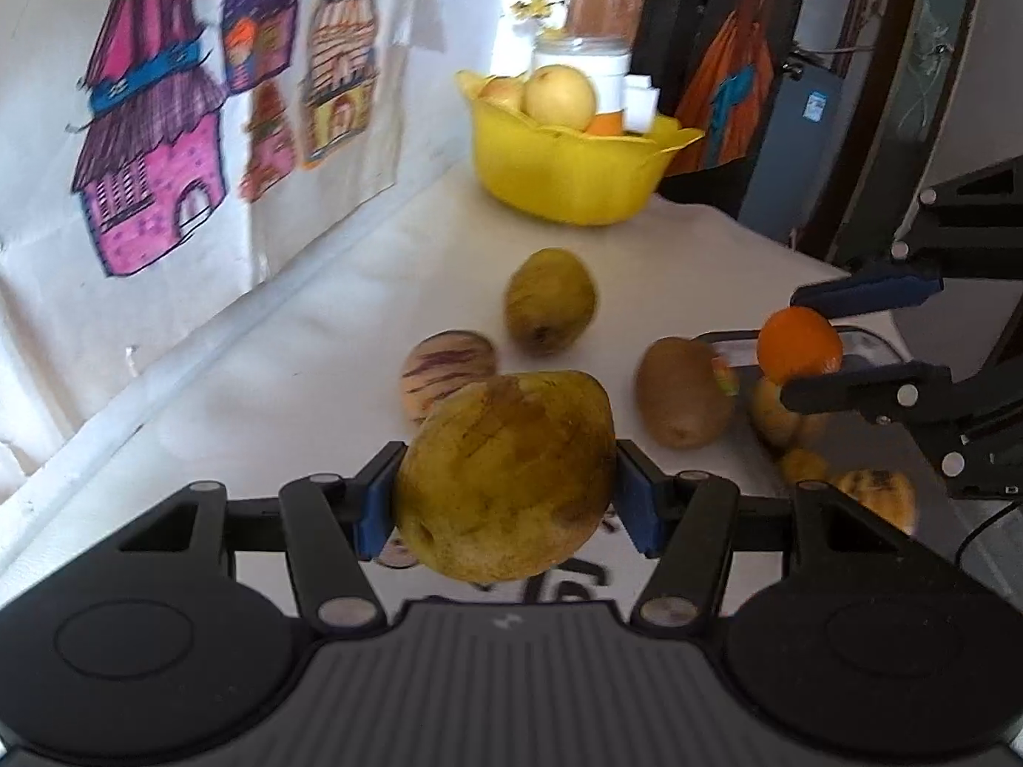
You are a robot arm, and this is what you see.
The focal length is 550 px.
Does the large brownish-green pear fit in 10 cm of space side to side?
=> Yes
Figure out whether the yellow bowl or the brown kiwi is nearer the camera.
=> Between the brown kiwi and the yellow bowl, the lens is nearest to the brown kiwi.
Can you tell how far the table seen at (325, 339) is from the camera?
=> Looking through the camera, the table is about 29.3 cm away.
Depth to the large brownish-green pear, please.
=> The camera is separated from the large brownish-green pear by 11.3 cm.
